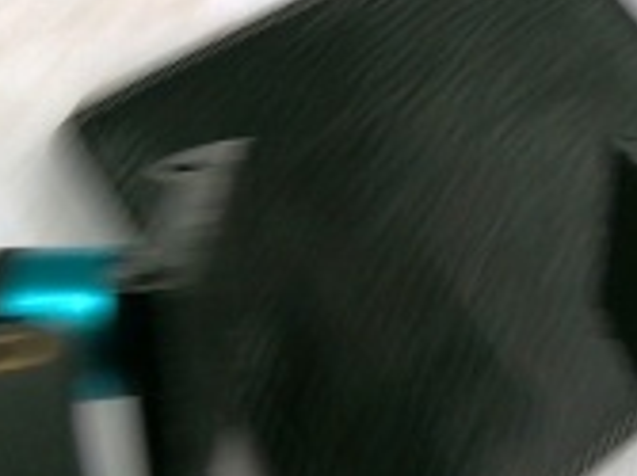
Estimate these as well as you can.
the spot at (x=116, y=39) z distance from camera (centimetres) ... 16.3
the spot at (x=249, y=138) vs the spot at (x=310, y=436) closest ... spot at (x=310, y=436)
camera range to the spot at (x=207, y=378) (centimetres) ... 8.3
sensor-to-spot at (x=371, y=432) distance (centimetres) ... 12.5
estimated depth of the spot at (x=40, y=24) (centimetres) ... 16.2
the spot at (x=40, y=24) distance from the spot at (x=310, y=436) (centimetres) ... 9.5
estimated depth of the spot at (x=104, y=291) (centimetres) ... 8.1
